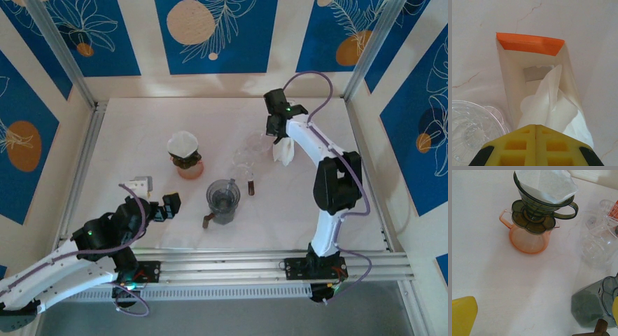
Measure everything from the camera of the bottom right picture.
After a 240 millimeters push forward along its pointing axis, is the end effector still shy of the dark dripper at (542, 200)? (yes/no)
No
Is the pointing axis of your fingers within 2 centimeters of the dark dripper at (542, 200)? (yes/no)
No
